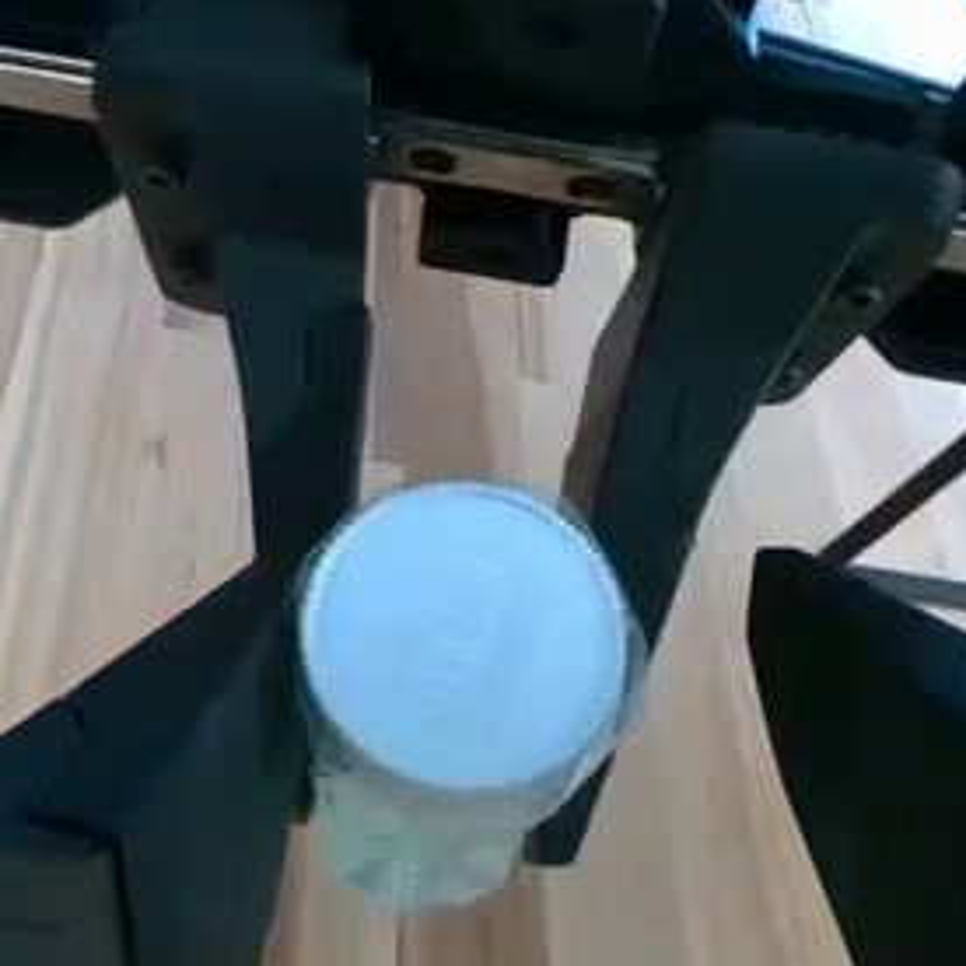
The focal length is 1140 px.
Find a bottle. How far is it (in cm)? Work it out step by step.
Pixel: (470, 645)
Edge pixels: (305, 709), (635, 675)
Apparent span = √((635 - 305)² + (709 - 675)²) = 332 px
True span ≈ 2.6 cm
Depth = focal length · true span / apparent span = 1140 · 2.6 / 332 = 8.9 cm
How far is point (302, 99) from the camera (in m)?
0.12
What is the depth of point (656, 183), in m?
0.13
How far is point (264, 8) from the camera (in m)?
0.12
